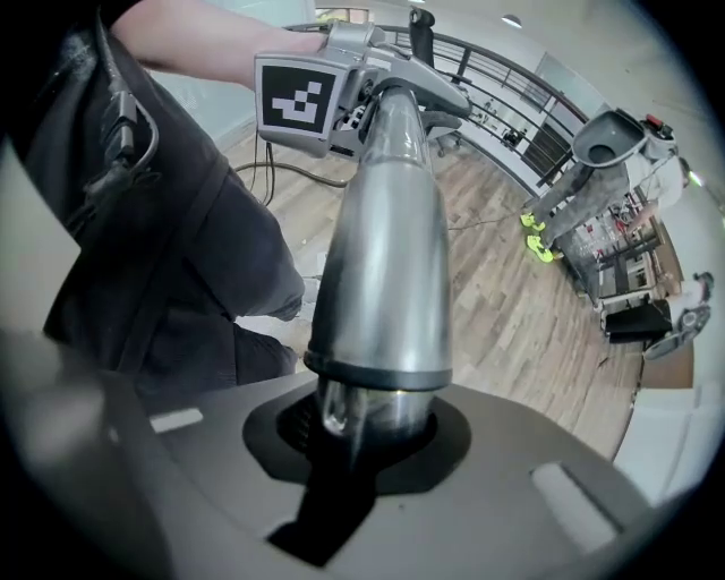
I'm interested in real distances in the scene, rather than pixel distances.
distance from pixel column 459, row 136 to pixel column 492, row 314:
1829 mm.
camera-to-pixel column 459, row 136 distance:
1345 mm.
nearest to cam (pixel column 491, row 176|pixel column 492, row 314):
Pixel column 492, row 314.
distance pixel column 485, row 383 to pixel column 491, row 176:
1789 mm.
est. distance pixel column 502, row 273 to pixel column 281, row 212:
1600 mm.
